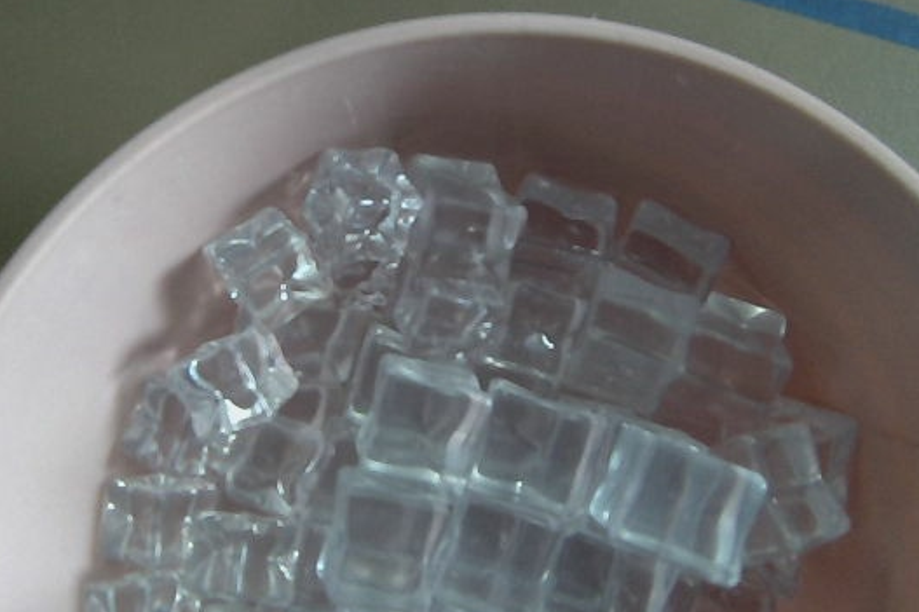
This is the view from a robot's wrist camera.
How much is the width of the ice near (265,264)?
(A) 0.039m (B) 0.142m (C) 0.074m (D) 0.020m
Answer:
(D)
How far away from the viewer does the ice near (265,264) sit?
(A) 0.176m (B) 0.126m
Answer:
(A)
